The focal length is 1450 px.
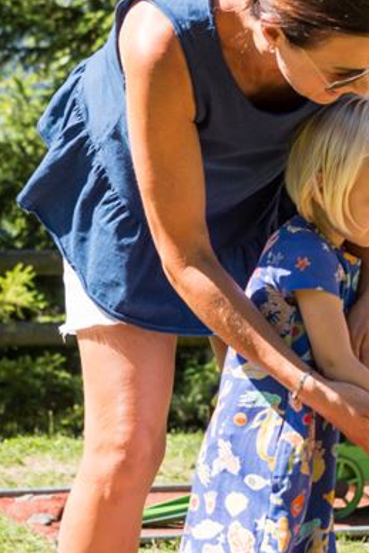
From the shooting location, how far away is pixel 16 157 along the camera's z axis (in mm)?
7919

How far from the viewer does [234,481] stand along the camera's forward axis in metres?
2.84

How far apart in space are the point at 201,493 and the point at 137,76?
833 millimetres

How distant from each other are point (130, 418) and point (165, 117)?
0.62m

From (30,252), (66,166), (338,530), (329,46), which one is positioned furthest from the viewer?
(30,252)

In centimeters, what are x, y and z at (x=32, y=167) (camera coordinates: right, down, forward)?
(-82, -59, 793)

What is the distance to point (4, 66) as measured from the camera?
858cm

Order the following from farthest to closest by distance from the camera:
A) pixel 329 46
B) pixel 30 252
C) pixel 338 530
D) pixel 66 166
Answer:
pixel 30 252
pixel 338 530
pixel 66 166
pixel 329 46

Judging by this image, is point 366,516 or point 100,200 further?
point 366,516

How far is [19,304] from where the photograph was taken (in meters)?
7.58

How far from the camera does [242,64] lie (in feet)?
9.25

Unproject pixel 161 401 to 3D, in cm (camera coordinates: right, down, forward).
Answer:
(-5, 26, 299)

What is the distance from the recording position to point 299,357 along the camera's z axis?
9.45ft

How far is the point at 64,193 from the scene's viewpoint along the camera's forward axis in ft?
10.4

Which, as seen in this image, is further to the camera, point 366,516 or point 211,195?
point 366,516

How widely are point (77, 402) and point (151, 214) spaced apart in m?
5.19

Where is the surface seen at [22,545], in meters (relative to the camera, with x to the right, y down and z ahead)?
(-0.54, 0.90, 4.90)

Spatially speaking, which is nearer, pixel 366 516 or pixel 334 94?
pixel 334 94

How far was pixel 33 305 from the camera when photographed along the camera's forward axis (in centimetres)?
764

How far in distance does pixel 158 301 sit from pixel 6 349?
5.12 metres

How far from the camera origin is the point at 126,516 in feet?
9.68

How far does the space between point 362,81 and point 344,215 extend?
270mm

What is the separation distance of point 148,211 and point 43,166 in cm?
46
